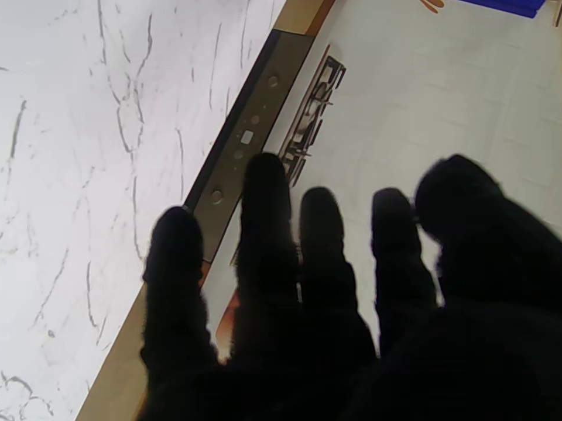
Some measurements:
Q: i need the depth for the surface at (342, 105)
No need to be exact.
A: 55 centimeters
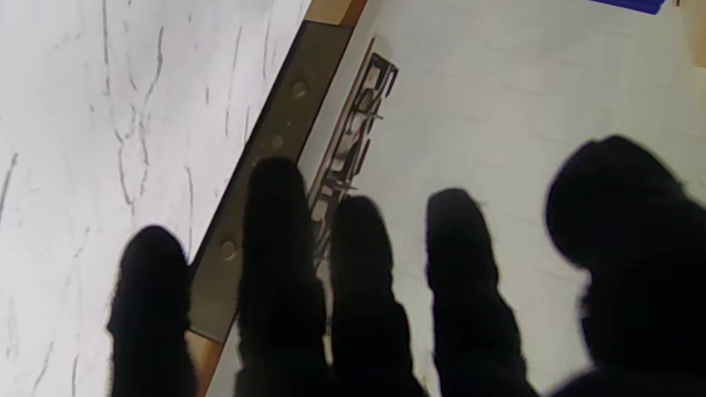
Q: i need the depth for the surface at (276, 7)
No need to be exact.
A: 45 centimeters
